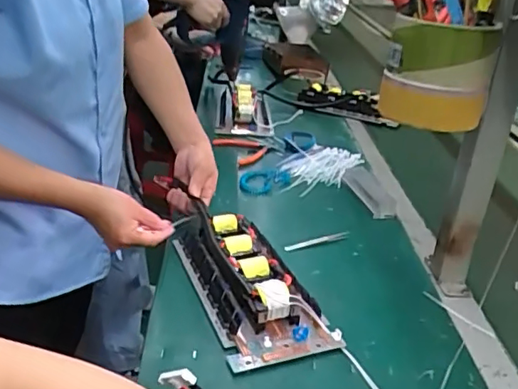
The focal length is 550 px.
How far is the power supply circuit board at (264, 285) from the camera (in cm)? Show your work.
Edges: (195, 201), (270, 365)
Real size: about 24.2 cm
Size in pixels = sqrt((270 - 195)^2 + (365 - 201)^2) = 180 px
Depth = focal length * real size / size in pixels = 550 * 24.2 / 180 = 73.9 cm
